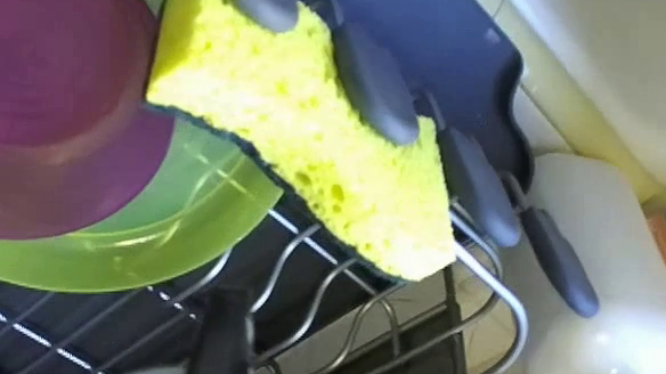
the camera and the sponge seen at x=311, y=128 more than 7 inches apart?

yes

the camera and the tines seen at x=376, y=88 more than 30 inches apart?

no

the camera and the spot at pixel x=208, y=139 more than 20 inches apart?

no

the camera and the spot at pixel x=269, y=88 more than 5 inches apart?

yes

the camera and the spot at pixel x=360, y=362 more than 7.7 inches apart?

yes

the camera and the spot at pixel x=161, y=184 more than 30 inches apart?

no

